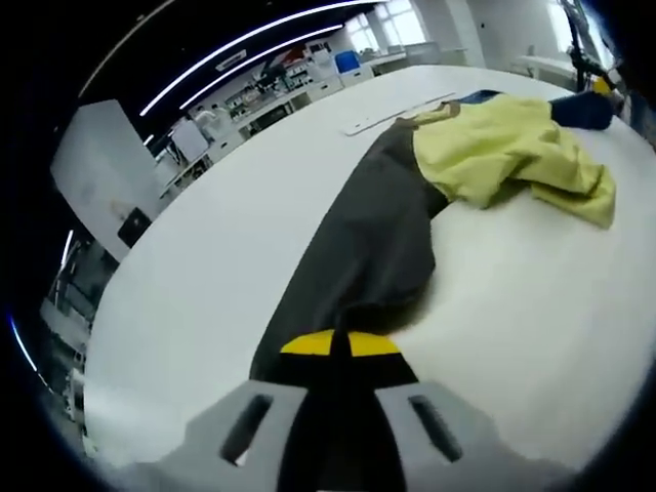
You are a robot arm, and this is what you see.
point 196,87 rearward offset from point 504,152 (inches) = 140.0
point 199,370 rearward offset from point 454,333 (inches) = 1.9
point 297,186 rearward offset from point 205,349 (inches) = 5.1
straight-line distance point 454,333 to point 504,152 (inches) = 6.4
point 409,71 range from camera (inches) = 28.7
